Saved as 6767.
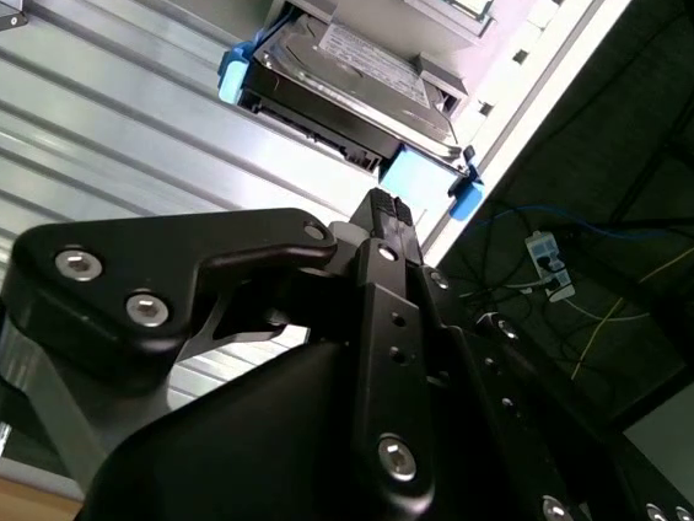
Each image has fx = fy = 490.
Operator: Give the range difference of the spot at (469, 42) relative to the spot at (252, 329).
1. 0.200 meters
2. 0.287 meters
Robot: 1. 0.200 meters
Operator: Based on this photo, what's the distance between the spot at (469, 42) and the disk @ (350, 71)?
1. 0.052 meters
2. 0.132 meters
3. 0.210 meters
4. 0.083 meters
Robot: 2. 0.132 meters
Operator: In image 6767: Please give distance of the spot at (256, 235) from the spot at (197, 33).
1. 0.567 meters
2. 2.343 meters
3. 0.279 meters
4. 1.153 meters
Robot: 3. 0.279 meters
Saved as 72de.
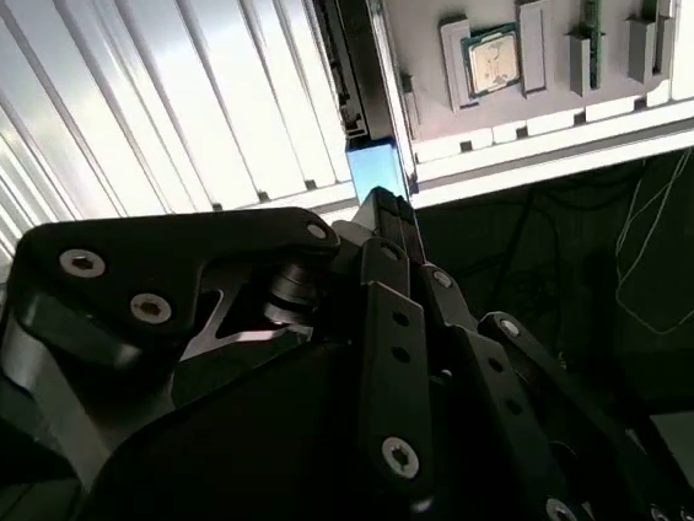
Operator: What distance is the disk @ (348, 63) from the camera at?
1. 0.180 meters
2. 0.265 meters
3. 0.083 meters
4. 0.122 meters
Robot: 1. 0.180 meters
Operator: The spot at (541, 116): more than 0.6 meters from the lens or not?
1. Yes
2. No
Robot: 2. No
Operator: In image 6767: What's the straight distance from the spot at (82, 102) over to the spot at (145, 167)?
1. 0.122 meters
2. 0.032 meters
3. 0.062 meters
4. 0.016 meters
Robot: 3. 0.062 meters
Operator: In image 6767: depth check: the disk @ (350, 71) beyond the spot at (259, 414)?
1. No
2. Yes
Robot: 2. Yes
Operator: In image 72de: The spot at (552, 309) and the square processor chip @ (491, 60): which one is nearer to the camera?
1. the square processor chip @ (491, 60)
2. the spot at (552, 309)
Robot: 1. the square processor chip @ (491, 60)
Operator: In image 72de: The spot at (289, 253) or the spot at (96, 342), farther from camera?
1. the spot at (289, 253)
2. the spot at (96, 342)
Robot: 1. the spot at (289, 253)
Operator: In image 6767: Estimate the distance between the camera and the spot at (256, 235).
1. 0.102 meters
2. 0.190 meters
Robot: 1. 0.102 meters
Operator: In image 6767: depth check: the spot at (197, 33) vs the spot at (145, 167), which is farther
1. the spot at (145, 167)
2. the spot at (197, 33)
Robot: 1. the spot at (145, 167)
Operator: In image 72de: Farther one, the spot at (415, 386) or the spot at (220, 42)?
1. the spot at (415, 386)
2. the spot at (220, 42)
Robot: 2. the spot at (220, 42)
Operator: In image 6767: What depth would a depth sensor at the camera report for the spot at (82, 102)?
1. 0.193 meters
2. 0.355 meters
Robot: 2. 0.355 meters
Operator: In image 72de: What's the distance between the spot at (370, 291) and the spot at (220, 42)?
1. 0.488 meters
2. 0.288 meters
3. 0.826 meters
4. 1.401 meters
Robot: 2. 0.288 meters
